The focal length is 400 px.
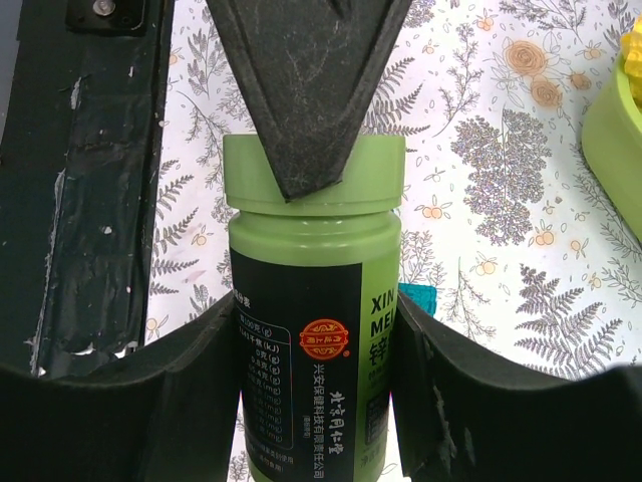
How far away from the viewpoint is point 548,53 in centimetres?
37.6

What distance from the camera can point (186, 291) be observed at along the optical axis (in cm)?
30.1

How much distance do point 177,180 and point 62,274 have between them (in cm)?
11.3

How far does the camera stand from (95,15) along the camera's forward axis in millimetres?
359

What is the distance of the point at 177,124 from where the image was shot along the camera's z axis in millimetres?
337

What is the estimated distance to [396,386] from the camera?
125 millimetres

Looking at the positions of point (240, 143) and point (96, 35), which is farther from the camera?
point (96, 35)

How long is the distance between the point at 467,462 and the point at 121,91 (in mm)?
385

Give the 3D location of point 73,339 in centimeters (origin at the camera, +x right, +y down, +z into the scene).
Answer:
(-18.4, 7.0, 29.0)

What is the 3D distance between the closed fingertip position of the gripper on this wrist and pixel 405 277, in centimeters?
17.7

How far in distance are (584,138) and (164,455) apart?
0.388 m

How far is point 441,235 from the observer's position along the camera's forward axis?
323 mm

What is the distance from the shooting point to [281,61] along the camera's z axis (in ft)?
0.244

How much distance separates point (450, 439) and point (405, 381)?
1.51 inches

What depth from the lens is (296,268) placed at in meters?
0.095

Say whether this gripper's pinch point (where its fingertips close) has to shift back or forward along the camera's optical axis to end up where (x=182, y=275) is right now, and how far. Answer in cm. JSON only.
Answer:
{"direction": "forward", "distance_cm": 15.5}

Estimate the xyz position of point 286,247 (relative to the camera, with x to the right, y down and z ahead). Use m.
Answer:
(-0.008, 0.000, 0.094)

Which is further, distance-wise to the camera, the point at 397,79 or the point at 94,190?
the point at 397,79

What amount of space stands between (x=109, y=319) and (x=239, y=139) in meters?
0.259

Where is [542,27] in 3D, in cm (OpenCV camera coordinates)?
(21.7, -21.4, 38.4)

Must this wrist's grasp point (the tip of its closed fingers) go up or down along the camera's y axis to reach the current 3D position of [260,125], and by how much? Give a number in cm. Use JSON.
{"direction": "up", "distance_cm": 4.3}

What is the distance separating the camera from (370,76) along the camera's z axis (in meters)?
0.076

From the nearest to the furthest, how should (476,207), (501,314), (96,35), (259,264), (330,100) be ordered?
(330,100), (259,264), (501,314), (476,207), (96,35)

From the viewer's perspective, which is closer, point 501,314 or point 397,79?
point 501,314

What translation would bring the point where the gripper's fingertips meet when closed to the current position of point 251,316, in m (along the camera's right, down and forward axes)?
(-0.017, 0.000, -0.044)

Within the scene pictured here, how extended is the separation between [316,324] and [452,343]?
33 mm

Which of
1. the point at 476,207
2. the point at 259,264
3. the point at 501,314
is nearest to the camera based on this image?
the point at 259,264
